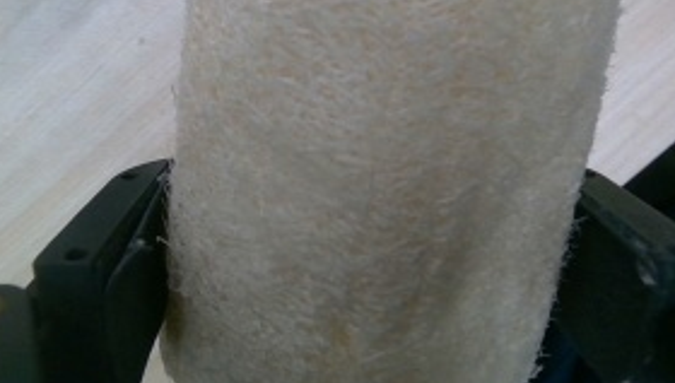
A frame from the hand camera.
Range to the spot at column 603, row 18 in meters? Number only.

0.06

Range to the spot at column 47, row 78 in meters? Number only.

0.16

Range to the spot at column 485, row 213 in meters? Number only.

0.07

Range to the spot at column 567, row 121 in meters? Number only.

0.07

